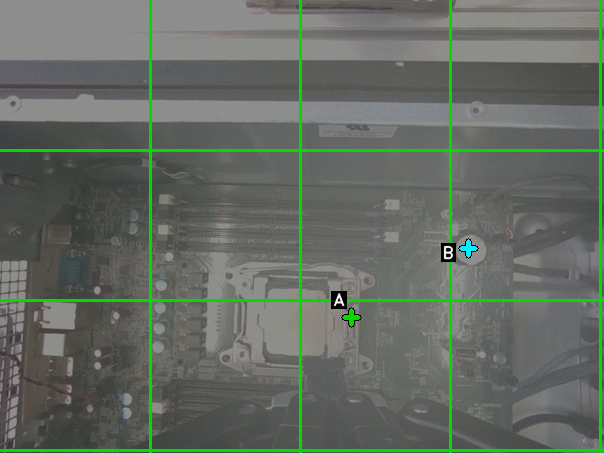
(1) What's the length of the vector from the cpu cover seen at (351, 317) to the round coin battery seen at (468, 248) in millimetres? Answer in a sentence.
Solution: As the crow flies, the cpu cover seen at (351, 317) to the round coin battery seen at (468, 248) is 89 millimeters.
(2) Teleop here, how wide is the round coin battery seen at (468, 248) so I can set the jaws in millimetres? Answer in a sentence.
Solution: From the image, the width of the round coin battery seen at (468, 248) is estimated at 24 millimeters.
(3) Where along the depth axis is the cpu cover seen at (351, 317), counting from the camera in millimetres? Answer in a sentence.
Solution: Looking through the camera, the cpu cover seen at (351, 317) is about 244 millimeters away.
